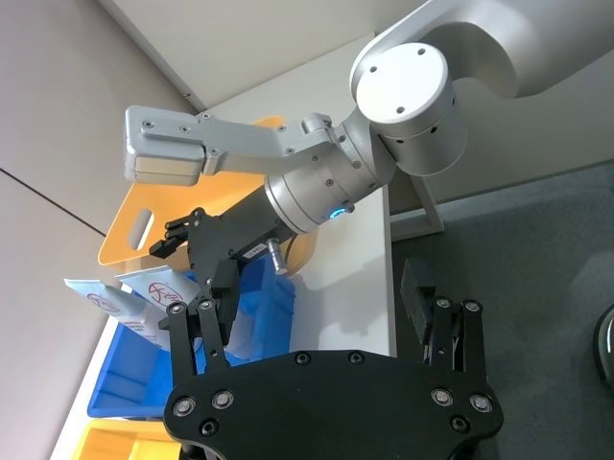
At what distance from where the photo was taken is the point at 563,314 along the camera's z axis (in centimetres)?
85.8

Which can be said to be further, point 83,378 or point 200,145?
point 83,378

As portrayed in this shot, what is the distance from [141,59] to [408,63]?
796mm

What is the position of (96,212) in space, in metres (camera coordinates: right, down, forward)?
(-0.417, -0.037, 0.744)

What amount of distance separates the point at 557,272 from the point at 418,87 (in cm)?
91.5

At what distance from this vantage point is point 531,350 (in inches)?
33.22

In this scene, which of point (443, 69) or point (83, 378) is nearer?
point (443, 69)

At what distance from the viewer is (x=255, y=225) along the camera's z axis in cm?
27.9

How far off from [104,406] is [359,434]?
47.7cm

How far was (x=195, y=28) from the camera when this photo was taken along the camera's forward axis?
0.750m

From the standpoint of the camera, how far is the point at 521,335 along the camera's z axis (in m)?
0.871

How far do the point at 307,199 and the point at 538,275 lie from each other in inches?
35.37

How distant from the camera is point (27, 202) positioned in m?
0.633

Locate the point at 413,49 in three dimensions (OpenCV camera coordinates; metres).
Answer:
(0.065, -0.111, 0.229)

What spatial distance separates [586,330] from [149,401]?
0.885 m

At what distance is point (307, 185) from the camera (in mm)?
261

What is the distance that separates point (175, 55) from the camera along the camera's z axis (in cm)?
80.6

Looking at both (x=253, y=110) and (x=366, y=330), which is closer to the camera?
(x=366, y=330)

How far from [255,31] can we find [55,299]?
0.615 m

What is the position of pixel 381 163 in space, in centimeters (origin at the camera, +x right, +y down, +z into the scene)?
(5.1, -4.6, 25.4)

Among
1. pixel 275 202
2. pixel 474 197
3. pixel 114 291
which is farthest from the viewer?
pixel 474 197

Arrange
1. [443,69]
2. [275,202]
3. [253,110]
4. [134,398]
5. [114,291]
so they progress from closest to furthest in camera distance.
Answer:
[443,69] → [275,202] → [114,291] → [134,398] → [253,110]

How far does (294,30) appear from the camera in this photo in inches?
28.80
